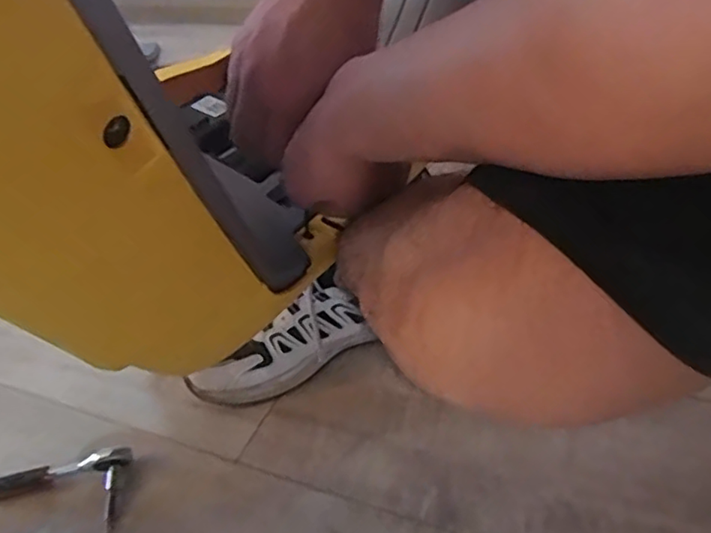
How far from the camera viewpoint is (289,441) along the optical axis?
0.588 meters

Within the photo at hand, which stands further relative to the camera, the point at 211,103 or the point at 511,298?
the point at 211,103

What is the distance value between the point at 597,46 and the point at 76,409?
674 mm

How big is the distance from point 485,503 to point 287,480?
0.179 m

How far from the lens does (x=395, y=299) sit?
0.231 metres

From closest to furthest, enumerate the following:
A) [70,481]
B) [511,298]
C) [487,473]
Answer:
[511,298] < [487,473] < [70,481]

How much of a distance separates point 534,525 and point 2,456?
0.523 m

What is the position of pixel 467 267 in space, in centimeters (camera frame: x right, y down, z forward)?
(3.9, 0.0, 20.6)

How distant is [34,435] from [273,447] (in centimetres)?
26.7

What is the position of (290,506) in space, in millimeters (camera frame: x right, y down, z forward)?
(-56, 211, 541)

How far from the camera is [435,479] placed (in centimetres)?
53.8

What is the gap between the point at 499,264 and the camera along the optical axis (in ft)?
0.656

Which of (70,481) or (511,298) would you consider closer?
(511,298)

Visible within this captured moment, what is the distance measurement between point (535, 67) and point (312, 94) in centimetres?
22.5

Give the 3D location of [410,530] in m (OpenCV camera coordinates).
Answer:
(0.047, 0.220, 0.506)

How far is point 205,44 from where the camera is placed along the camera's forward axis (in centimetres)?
164.6

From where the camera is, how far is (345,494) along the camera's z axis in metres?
0.540

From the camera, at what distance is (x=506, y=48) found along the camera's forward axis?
0.614 feet

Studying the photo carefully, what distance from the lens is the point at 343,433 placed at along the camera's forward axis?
585mm

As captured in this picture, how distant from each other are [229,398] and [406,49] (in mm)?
458

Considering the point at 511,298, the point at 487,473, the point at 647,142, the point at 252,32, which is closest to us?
the point at 647,142

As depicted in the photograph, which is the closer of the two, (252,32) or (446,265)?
(446,265)

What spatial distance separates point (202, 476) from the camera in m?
0.576
